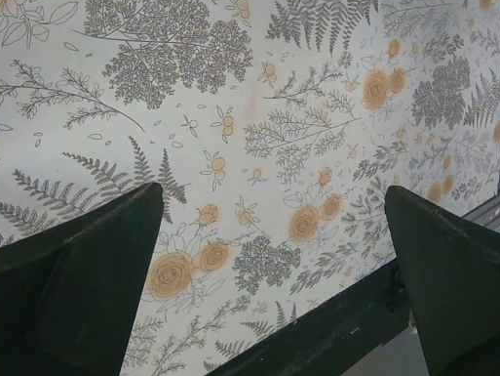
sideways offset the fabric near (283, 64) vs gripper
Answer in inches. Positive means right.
0.2
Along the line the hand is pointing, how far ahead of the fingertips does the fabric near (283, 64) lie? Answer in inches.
7.8
